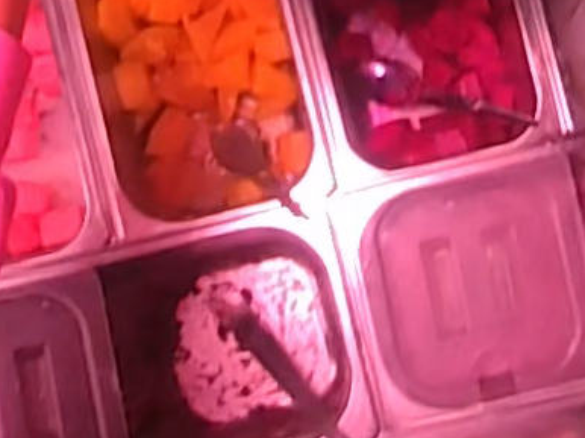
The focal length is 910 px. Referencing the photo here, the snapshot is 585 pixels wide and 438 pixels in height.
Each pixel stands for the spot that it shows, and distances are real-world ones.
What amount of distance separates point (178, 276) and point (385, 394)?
200 millimetres

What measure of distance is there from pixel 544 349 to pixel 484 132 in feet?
0.57

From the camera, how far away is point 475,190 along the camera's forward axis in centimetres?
63.9

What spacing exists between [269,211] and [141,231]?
93mm

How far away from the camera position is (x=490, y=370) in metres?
0.64

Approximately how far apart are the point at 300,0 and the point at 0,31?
0.37 m

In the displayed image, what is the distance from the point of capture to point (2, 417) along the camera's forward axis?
66.1 centimetres

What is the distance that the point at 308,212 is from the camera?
0.65m

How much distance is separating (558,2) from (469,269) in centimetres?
24.4

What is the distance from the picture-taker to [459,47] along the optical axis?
0.70 metres

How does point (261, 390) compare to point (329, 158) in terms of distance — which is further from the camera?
point (261, 390)

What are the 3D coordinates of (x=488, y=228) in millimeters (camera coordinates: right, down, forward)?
(141, 7, 643)

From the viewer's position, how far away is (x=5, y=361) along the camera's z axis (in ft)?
2.16

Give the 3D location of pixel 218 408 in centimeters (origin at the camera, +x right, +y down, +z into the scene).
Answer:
(-5.8, 15.2, 74.3)

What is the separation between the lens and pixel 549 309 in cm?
65.3

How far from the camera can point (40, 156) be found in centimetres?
76.4

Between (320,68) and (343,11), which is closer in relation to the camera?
(320,68)

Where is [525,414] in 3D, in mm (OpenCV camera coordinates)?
(163, 137, 627)

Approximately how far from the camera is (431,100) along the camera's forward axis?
722 millimetres

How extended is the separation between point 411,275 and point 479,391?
0.10 metres
